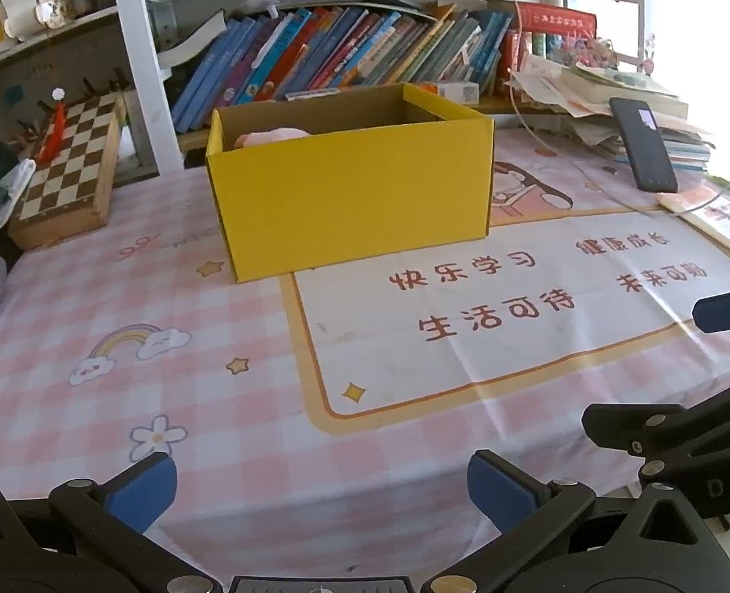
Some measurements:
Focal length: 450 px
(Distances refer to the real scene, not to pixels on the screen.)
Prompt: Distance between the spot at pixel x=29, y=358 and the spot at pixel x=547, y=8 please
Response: 1032 mm.

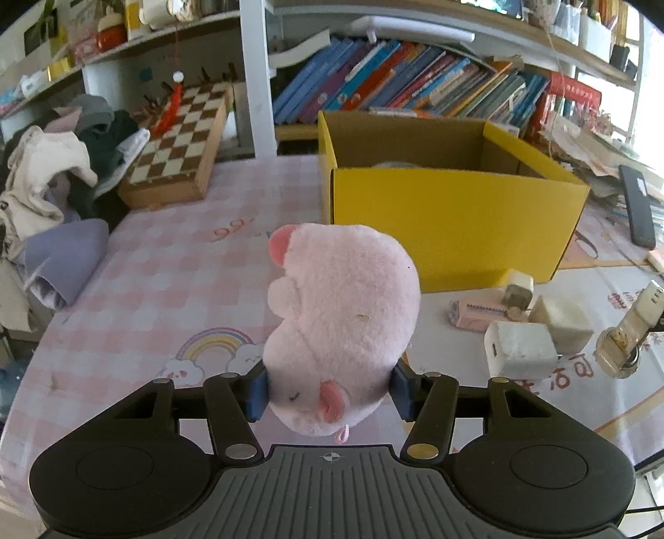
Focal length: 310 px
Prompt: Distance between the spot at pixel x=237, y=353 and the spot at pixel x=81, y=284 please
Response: 229 mm.

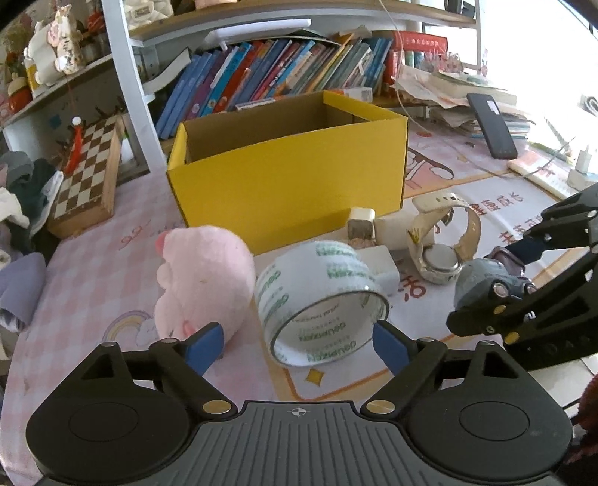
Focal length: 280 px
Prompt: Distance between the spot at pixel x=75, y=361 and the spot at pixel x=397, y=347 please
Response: 302 mm.

